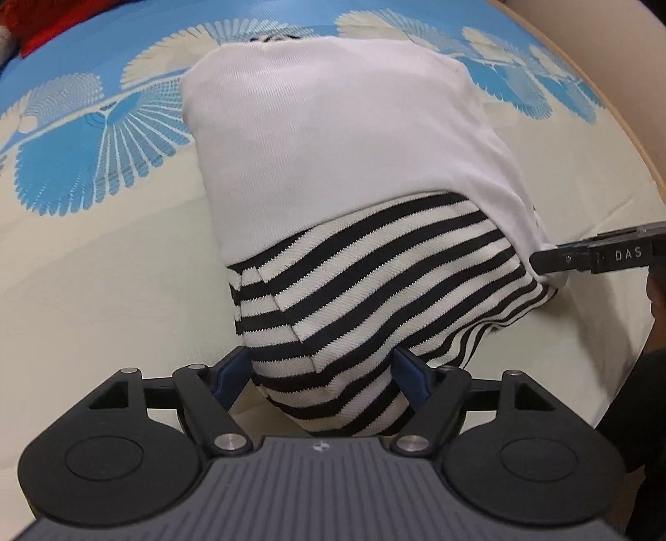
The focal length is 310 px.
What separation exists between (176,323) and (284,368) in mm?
90

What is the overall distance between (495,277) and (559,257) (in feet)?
0.21

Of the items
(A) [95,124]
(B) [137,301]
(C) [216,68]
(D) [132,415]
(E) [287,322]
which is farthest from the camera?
(A) [95,124]

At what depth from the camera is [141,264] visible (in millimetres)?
191

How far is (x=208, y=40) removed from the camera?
1.007 feet

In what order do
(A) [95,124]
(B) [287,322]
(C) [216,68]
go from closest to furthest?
(B) [287,322]
(C) [216,68]
(A) [95,124]

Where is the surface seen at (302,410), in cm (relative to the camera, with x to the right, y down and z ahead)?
(-1.0, 6.4, 13.8)

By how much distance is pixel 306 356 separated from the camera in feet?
0.42

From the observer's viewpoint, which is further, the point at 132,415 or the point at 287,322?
the point at 287,322

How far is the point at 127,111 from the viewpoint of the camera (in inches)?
9.57

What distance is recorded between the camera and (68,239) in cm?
18.6

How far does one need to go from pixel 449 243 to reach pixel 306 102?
0.11 m

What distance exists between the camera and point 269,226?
13.9cm

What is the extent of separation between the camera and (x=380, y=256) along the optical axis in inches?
5.50

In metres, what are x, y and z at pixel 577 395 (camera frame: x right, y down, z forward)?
(0.230, 0.107, 0.194)

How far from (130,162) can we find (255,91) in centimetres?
15.1

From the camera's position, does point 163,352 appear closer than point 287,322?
No

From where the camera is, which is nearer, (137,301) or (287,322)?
(287,322)

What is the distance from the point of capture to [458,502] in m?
0.04

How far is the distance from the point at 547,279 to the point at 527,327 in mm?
46

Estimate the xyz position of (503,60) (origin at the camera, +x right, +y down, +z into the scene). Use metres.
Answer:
(0.358, -0.435, 0.427)

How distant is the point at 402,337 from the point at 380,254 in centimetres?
4.1

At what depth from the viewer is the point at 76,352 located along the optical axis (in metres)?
0.16
